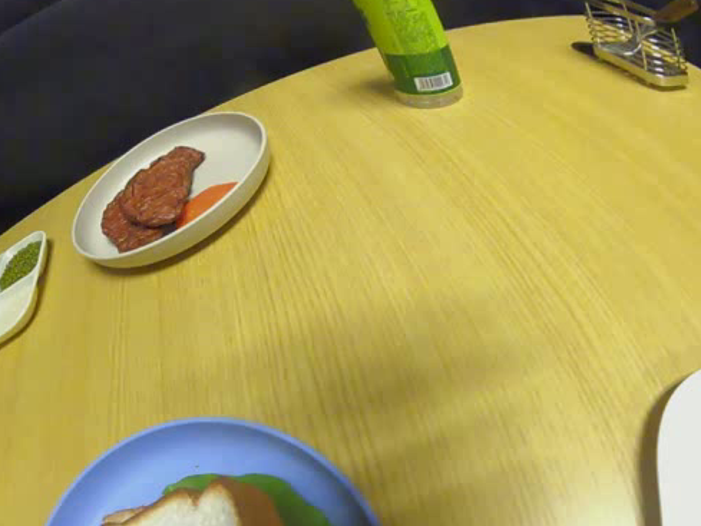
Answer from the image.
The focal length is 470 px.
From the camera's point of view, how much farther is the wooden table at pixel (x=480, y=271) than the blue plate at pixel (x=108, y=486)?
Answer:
Approximately 6.7 cm
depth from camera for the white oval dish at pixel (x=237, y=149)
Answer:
Approximately 42.0 cm
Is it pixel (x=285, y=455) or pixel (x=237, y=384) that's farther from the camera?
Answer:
Pixel (x=237, y=384)
